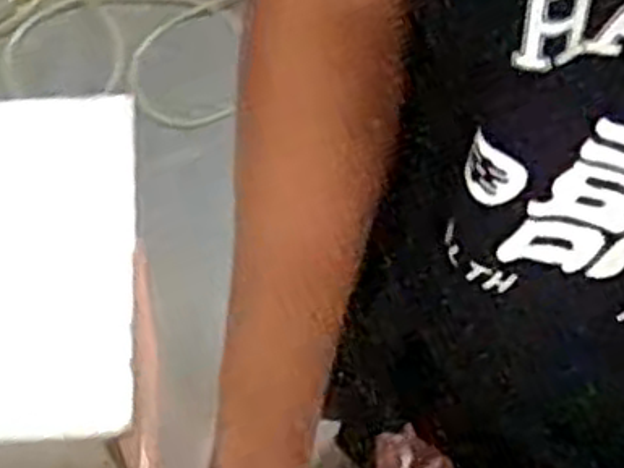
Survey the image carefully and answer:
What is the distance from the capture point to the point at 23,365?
0.870m

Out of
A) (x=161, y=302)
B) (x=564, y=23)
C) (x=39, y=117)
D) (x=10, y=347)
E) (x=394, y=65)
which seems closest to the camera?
(x=564, y=23)

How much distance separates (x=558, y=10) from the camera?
1.019ft

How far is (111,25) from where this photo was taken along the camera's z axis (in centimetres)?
185.3

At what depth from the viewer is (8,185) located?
3.110 feet

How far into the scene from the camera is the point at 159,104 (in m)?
1.789

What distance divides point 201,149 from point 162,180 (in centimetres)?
9.3

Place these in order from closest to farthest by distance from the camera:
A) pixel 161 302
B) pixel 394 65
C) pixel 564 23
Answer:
pixel 564 23 → pixel 394 65 → pixel 161 302

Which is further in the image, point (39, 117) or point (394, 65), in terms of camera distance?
point (39, 117)

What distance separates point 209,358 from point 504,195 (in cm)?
134.1

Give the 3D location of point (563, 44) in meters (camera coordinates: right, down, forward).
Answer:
(0.078, -0.060, 0.323)

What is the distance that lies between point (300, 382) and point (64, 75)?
58.92 inches

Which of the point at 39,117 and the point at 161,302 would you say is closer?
the point at 39,117

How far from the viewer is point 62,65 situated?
190.0 centimetres

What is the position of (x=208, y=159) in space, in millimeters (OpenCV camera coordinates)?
(-189, -135, 1769)

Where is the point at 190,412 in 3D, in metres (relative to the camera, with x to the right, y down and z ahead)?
(-0.208, 0.300, 1.670)

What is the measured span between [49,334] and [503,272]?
0.549 m

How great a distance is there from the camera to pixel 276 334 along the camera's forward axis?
538 mm

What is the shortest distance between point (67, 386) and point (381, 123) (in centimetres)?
45.3

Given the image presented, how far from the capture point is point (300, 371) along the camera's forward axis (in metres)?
0.539

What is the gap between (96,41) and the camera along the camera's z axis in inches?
75.53

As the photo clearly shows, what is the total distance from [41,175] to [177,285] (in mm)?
754
